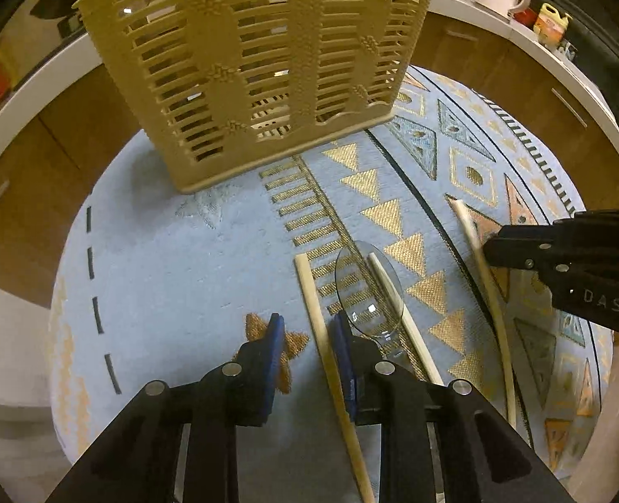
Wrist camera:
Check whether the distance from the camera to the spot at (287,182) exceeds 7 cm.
Yes.

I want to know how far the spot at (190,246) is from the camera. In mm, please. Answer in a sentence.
The camera sees the spot at (190,246) at a depth of 144 mm.

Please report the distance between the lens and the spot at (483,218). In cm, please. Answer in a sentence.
The spot at (483,218) appears at a camera distance of 15.7 cm.

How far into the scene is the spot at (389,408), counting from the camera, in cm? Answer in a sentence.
The spot at (389,408) has a depth from the camera of 6.2 cm.

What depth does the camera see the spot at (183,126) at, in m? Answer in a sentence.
In this image, the depth of the spot at (183,126) is roughly 0.114 m.

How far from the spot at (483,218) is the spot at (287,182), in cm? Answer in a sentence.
The distance of the spot at (287,182) from the spot at (483,218) is about 14.4 cm.

